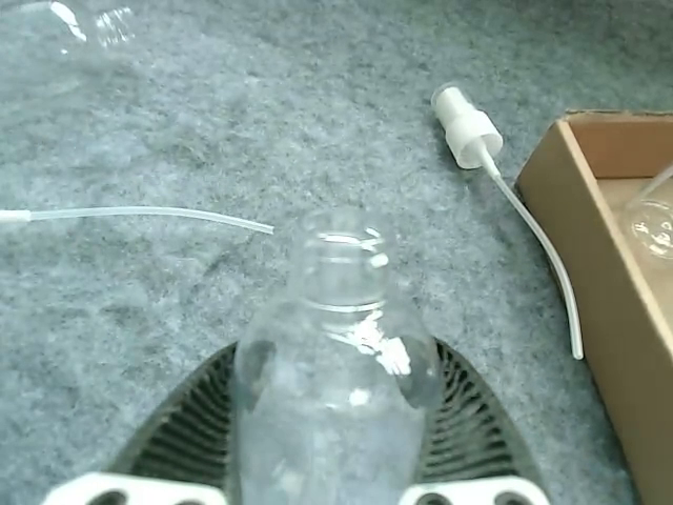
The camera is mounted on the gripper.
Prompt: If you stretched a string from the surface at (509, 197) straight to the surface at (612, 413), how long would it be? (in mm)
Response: About 95 millimeters

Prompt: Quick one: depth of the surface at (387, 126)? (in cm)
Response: About 24.0 centimeters

